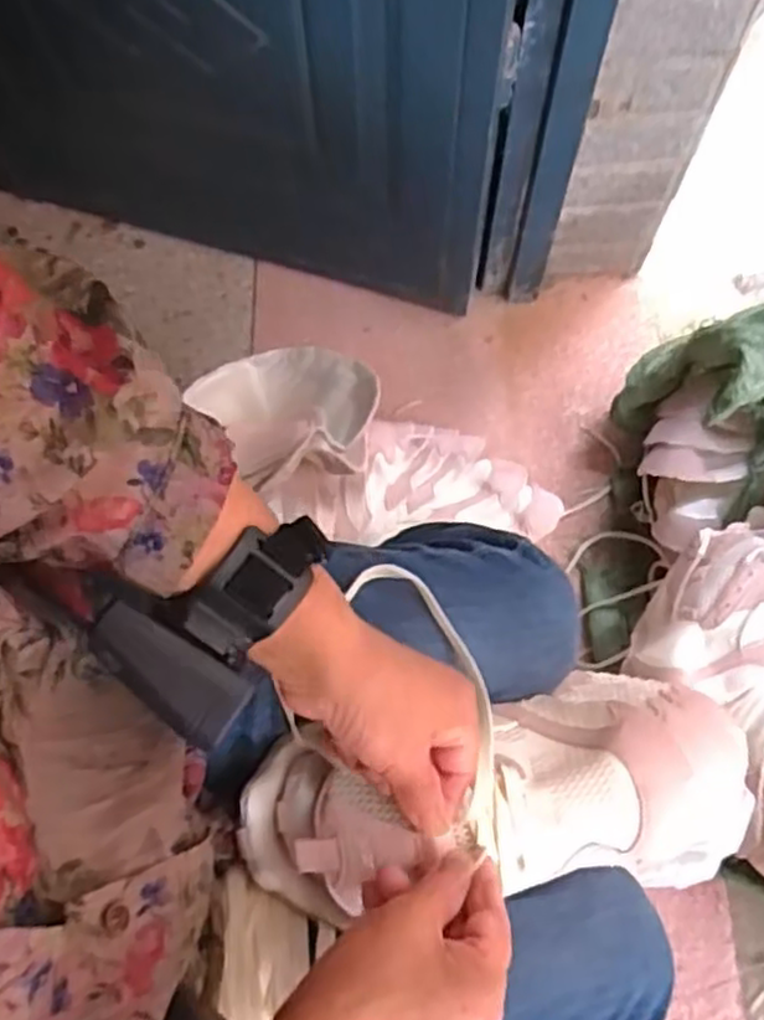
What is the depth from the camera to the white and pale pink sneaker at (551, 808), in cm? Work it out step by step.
Edge pixels: (238, 821), (747, 769)
Real size parallel to the image plane ~ 27.5 cm
Size in pixels = sqrt((747 - 238)**2 + (821 - 769)**2) = 512 px
Focal length ~ 840 px
Distance from the camera = focal length * real size / size in pixels = 840 * 27.5 / 512 = 45.1 cm
